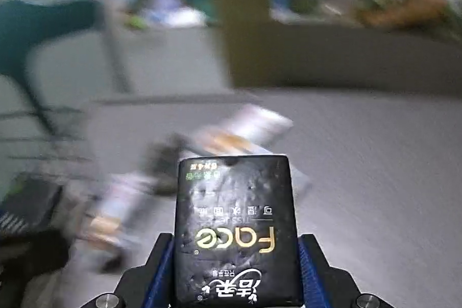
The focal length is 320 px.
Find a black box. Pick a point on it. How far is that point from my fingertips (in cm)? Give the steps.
Where the fingertips would meet: pixel (235, 248), depth ≈ 12.9 cm
Black box: pixel (236, 231), depth ≈ 12.0 cm
Forward = object depth - fingertip depth = 12.0 - 12.9 = -0.9 cm
Right of the fingertips ≈ 0.0 cm
Down from the fingertips ≈ -1.0 cm
Distance = √(forward² + right² + down²) = √((-0.9)² + 0.0² + (-1.0)²) = 1.3 cm
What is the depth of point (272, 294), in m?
0.11
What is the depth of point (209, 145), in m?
0.36
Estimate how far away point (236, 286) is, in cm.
10.9
